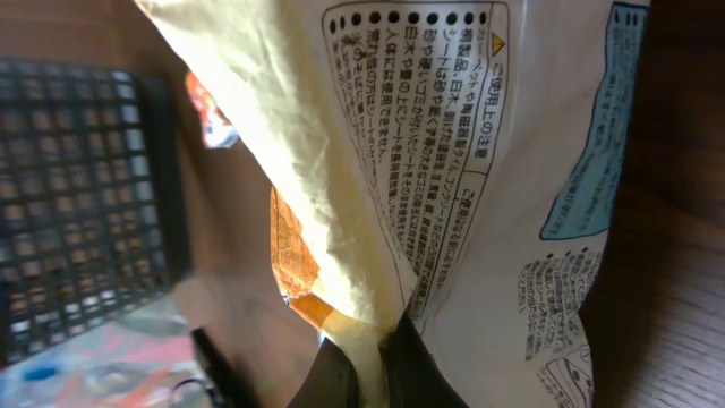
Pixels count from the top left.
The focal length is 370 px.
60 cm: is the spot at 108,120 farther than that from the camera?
Nope.
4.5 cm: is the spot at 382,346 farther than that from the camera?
Yep.
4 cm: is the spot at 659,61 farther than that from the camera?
Yep.
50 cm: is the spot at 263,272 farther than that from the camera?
Nope.
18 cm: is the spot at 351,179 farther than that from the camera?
Nope.
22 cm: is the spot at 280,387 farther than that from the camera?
Yep.
